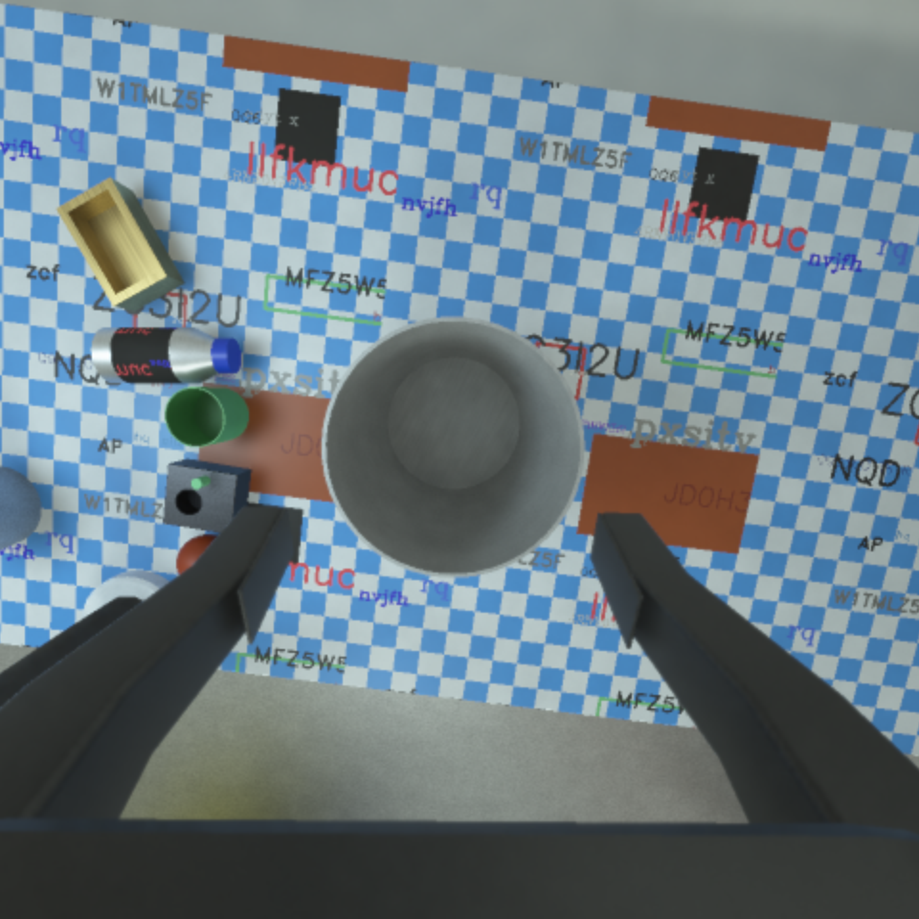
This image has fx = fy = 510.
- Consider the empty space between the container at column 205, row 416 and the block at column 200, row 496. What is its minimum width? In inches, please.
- about 0.8in
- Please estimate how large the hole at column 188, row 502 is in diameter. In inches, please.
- about 0.9in
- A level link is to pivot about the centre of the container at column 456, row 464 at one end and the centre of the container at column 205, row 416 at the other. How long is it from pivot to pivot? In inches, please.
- about 8.4in
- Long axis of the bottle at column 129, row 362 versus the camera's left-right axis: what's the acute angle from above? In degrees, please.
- about 0°
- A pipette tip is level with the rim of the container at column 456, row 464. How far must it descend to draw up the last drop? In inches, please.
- about 8.0in
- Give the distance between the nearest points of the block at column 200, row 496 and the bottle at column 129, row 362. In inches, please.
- about 2.7in
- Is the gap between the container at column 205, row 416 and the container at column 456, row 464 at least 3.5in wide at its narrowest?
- yes
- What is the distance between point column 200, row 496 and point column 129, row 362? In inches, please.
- about 5.1in
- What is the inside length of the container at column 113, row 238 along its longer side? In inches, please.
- about 2.9in
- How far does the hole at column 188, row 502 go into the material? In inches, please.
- about 0.9in
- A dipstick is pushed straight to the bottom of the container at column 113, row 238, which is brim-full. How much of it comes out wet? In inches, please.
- about 0.9in
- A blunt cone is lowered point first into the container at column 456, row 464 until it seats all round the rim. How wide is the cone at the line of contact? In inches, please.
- about 5.2in
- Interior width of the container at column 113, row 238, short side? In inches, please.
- about 1.5in
